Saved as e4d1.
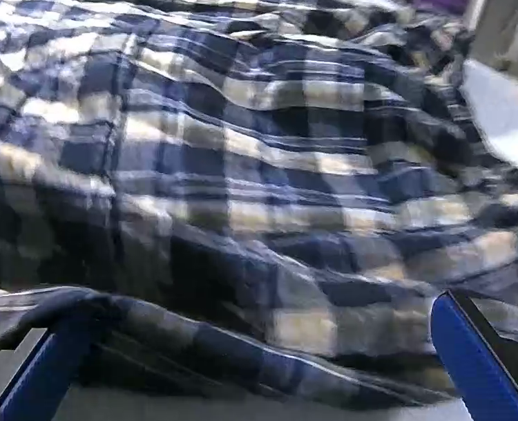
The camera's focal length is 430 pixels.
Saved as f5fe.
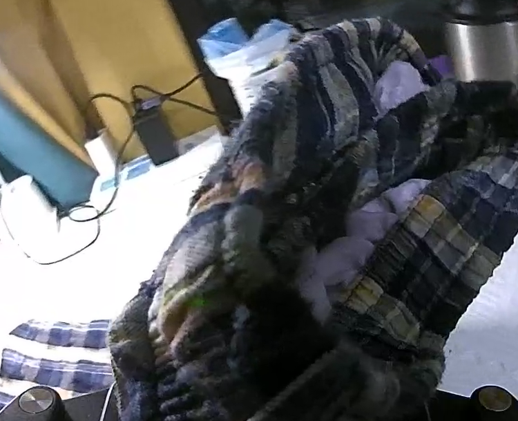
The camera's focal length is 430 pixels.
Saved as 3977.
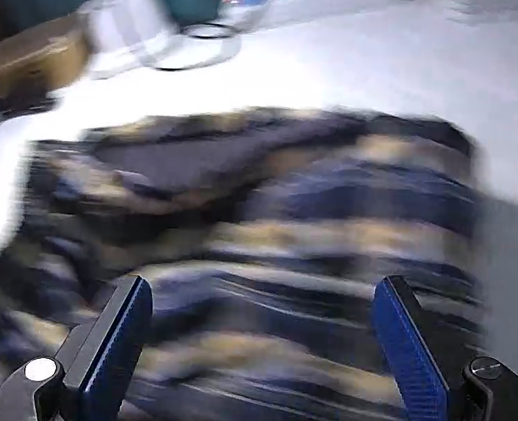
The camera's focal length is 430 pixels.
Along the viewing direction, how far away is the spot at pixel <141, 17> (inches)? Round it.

approximately 17 inches

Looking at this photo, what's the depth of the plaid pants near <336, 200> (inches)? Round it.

approximately 7 inches

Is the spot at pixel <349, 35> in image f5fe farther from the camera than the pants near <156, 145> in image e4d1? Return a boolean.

false

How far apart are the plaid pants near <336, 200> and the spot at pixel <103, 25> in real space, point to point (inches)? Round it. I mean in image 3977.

approximately 16 inches

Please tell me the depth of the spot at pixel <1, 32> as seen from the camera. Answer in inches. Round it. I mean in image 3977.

approximately 20 inches

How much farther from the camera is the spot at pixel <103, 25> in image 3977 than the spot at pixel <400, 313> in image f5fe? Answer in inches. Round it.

14 inches

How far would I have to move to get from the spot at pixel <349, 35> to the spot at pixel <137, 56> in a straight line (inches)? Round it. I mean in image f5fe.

approximately 18 inches

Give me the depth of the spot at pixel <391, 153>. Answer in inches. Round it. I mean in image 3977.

approximately 7 inches

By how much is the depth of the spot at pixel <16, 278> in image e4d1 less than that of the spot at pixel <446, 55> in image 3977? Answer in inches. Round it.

7 inches

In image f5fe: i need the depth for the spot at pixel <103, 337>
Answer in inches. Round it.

approximately 14 inches

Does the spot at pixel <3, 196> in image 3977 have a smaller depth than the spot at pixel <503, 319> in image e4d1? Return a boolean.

false

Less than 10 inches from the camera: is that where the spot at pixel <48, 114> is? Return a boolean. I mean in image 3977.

false

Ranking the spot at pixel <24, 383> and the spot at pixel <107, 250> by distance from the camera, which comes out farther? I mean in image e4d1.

the spot at pixel <107, 250>

